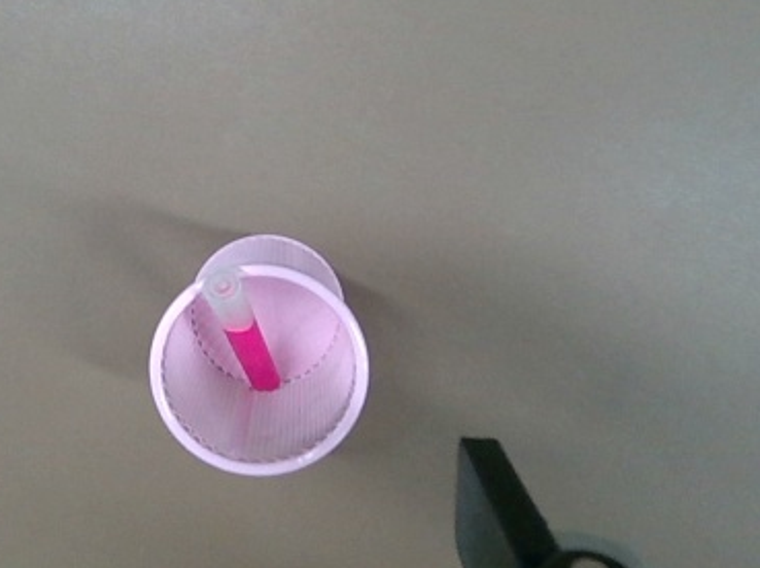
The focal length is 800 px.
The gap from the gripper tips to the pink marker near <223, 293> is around 147 millimeters.
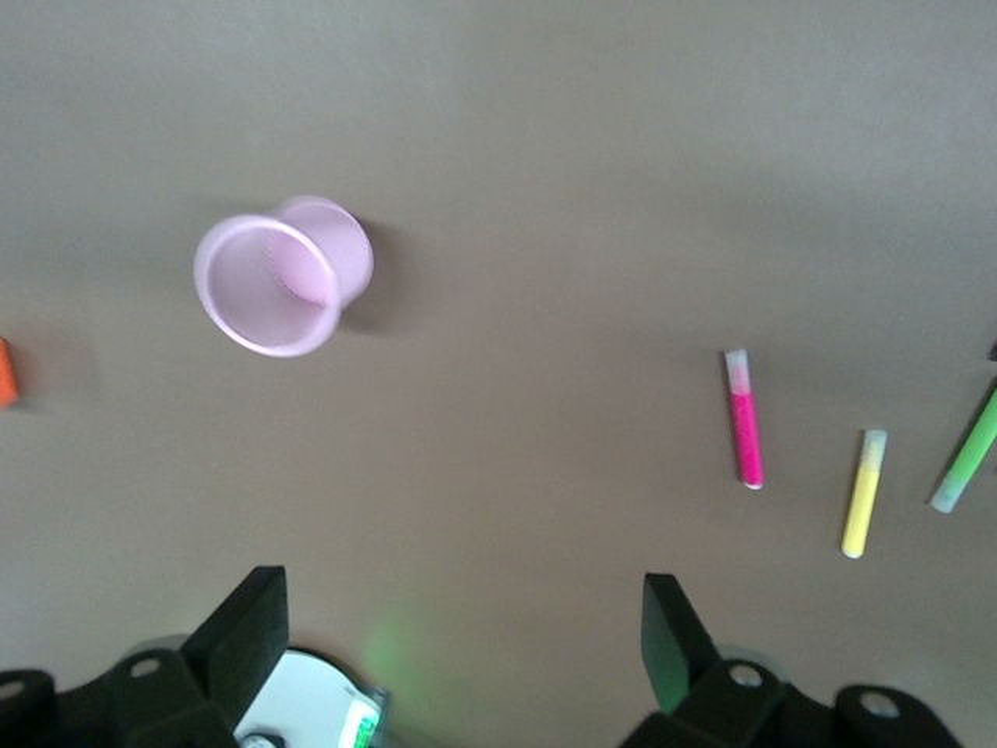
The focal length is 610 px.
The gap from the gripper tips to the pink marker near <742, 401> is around 391 millimeters.
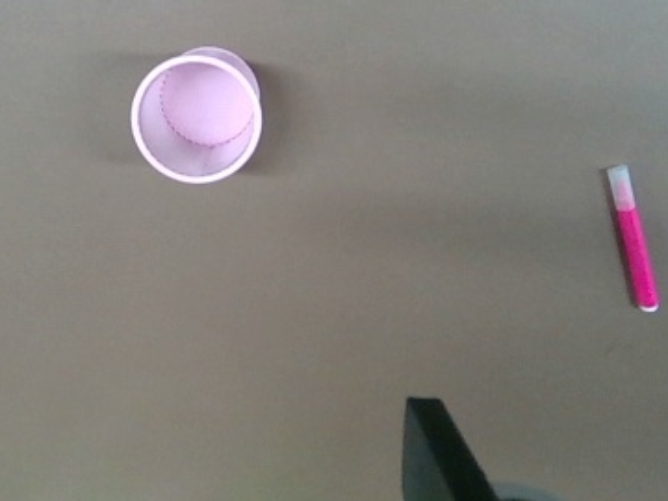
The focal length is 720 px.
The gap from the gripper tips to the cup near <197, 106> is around 428 millimeters.
